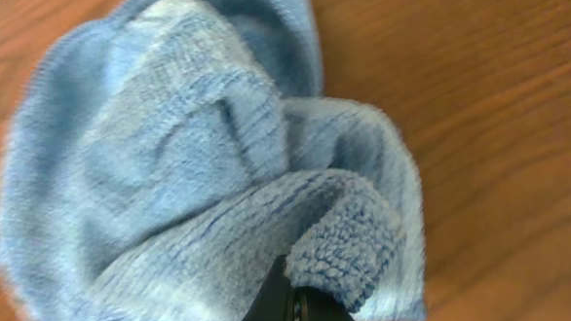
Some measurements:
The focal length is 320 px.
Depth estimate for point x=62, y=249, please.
17.7cm.
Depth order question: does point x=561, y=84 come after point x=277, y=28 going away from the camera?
Nope.
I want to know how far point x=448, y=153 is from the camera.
12.8cm.
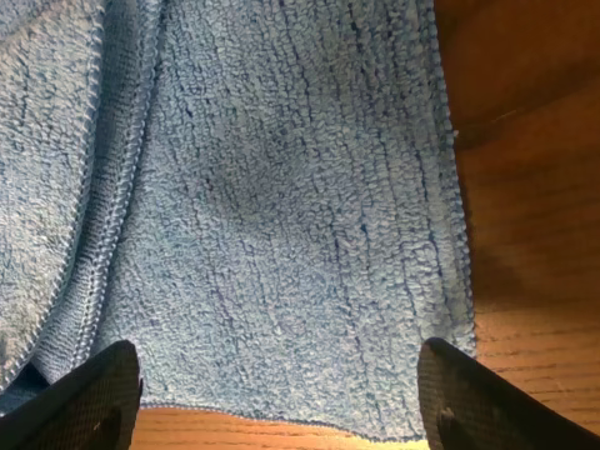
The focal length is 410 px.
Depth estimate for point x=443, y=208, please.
10.2cm.
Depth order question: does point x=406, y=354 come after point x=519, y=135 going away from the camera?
Yep.
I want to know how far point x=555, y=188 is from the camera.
9.4cm.
